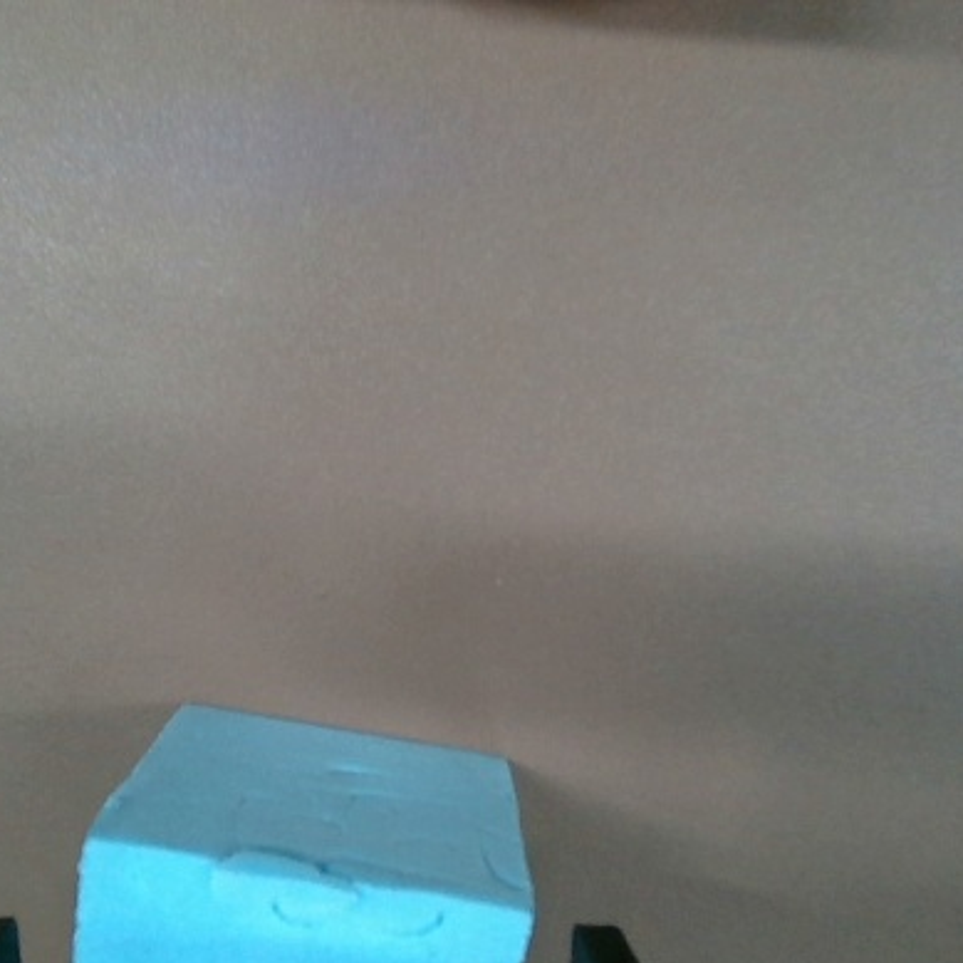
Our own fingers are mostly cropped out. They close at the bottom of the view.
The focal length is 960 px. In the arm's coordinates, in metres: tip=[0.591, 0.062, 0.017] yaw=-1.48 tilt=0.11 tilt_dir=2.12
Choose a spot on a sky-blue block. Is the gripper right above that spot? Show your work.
Sky-blue block: pixel (303, 914)
Going straight down, the gripper lands at: (304, 946)
Gap right in the picture ≈ 0.005 m
Gap up in the picture ≈ 0.026 m
Picture right, in the arm's axes = (cos(yaw), sin(yaw)) = (cos(-1.48), sin(-1.48)) = (0.091, -0.996)
Picture up, in the arm's axes = (-sin(yaw), cos(yaw)) = (0.996, 0.091)
Move = gap right × picture right + gap up × picture up = 0.005 × (0.091, -0.996) + 0.026 × (0.996, 0.091) = (0.026, -0.003) m
Target = tip + move = (0.591, 0.062) + (0.026, -0.003) = (0.617, 0.059) m
Distance to move = √(0.026² + (-0.003)²) = 0.026 m
Lined up (within 0.02 m)? 0.026 ≥ 0.02, so no
